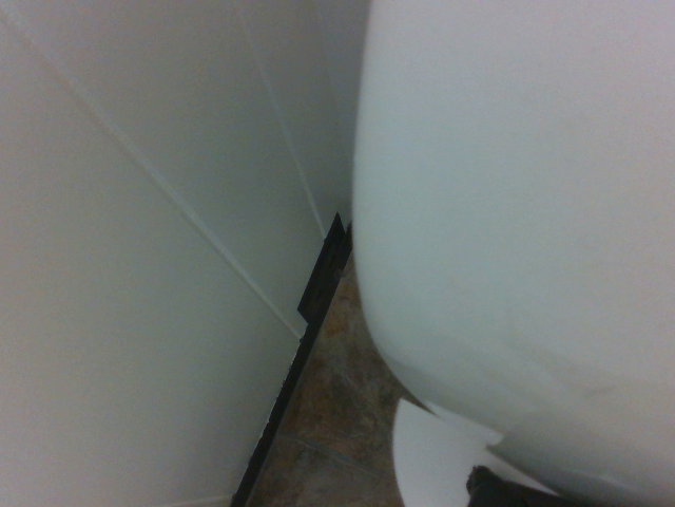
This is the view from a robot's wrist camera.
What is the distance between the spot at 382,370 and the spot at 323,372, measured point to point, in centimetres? 7.2 cm
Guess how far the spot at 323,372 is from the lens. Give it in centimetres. 78.1 cm
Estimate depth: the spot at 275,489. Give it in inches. 29.3 in
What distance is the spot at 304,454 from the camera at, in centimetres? 75.3 cm
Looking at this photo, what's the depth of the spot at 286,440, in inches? 29.8 in
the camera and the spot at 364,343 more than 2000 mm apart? Nope
